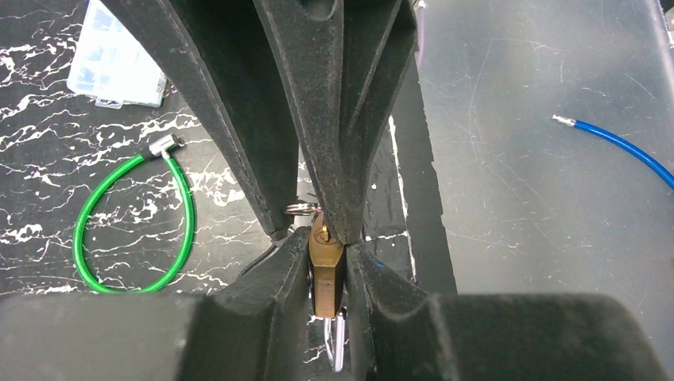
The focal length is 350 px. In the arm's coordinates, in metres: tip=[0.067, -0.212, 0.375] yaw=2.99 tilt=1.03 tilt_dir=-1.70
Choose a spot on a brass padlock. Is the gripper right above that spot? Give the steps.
Brass padlock: at (326, 249)
Where the gripper would land: (325, 234)
Error right in the picture ≈ 0.001 m
Error up in the picture ≈ -0.006 m
Picture right, in the arm's axes = (cos(yaw), sin(yaw)) = (cos(2.99), sin(2.99)) = (-0.989, 0.151)
Picture up, in the arm's axes = (-sin(yaw), cos(yaw)) = (-0.151, -0.989)
Move = error right · picture right + error up · picture up = 0.001 · (-0.989, 0.151) + (-0.006) · (-0.151, -0.989) = (0.000, 0.006) m
Goal = tip + move = (0.067, -0.212) + (0.000, 0.006) = (0.067, -0.206) m
Length of the move = √(0.000² + 0.006²) = 0.006 m
Lined up (within 0.02 m)? 0.006 < 0.02, so yes
